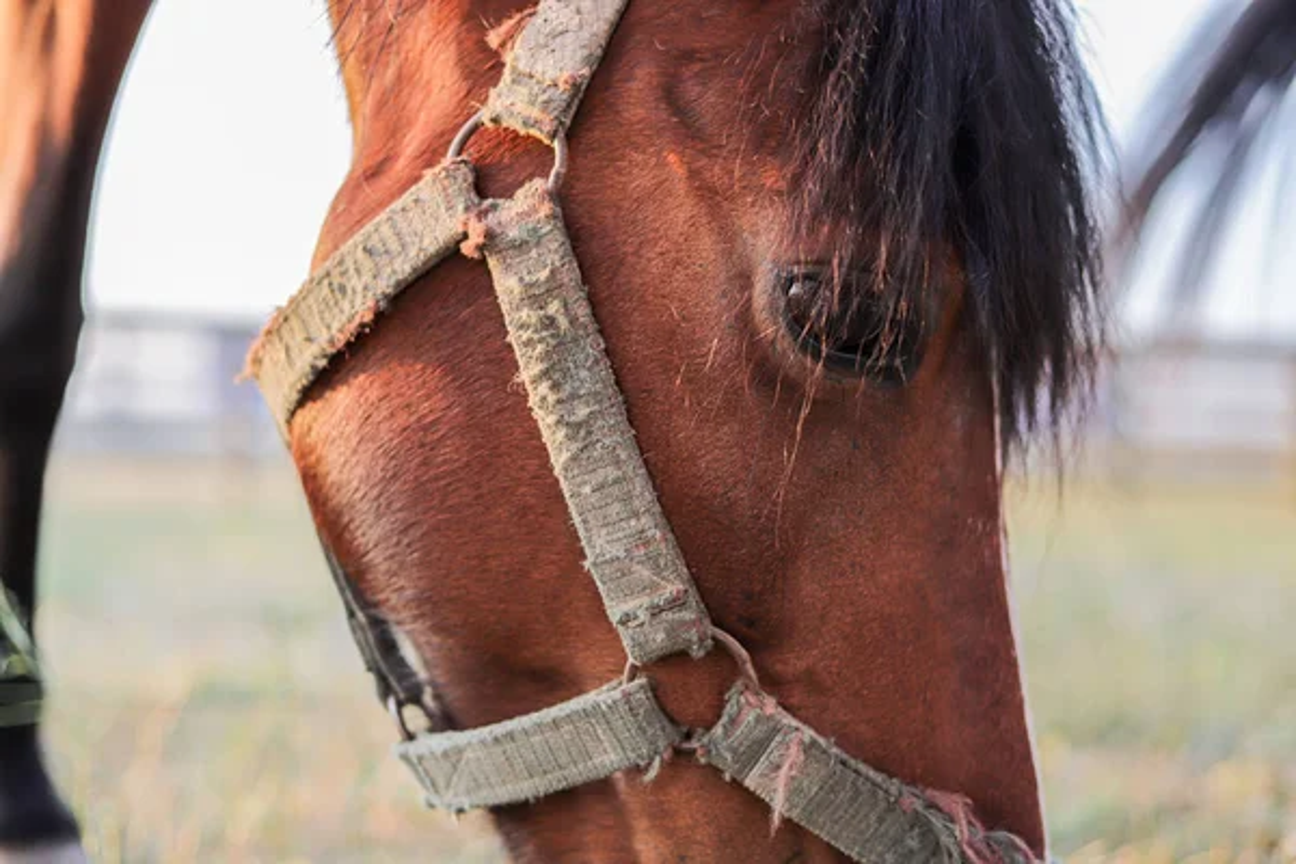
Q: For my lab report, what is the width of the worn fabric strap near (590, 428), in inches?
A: 1.3 in, roughly.
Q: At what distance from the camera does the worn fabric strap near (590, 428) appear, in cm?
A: I'd say 76.3 cm.
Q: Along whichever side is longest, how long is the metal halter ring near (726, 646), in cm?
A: Maybe 4.9 cm.
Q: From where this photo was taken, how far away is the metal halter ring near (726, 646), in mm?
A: The depth is 767 mm.
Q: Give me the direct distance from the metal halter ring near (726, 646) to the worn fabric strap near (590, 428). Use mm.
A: approx 102 mm
